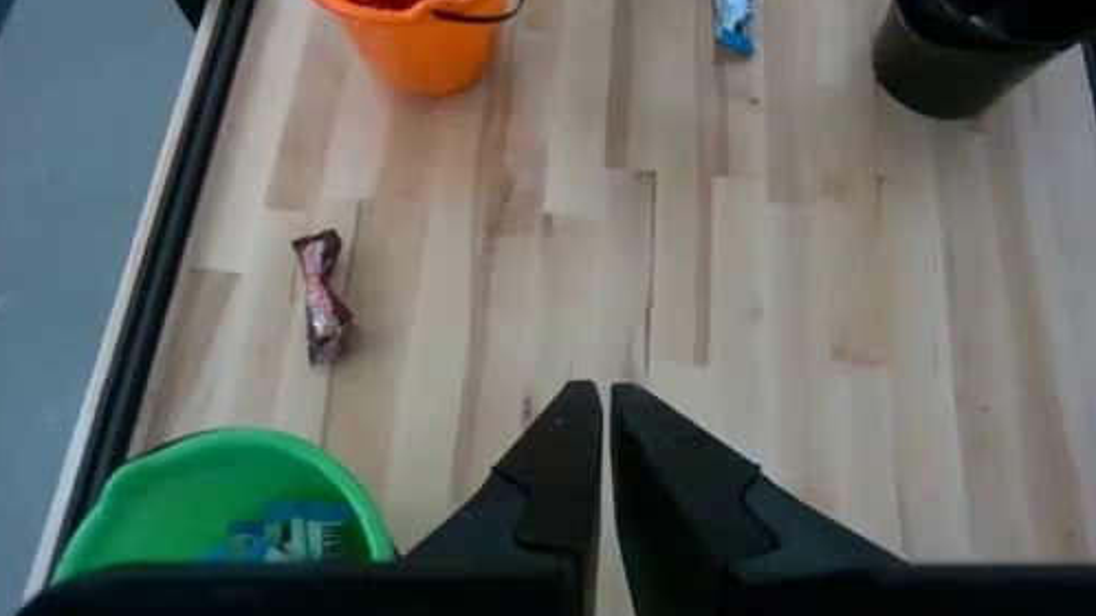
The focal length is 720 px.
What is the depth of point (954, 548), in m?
0.47
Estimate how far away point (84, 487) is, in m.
0.47
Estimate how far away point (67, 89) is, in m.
1.58
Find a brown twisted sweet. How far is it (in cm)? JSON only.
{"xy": [320, 298], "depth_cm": 50.3}
